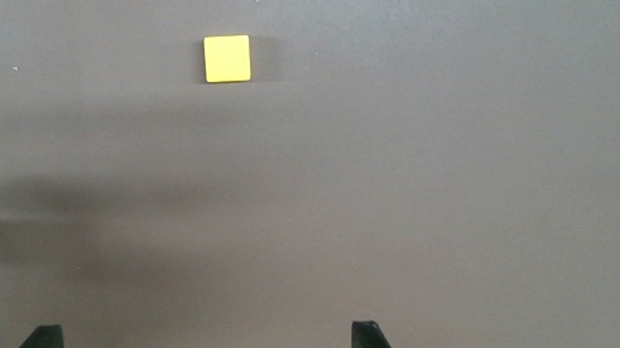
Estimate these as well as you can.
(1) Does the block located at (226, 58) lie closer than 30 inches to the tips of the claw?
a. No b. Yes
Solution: b
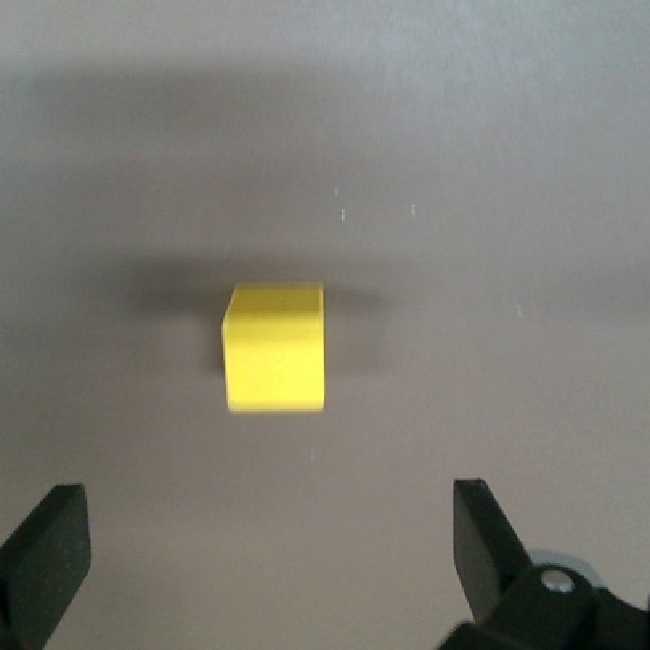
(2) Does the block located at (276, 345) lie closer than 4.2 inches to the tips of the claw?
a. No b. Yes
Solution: a
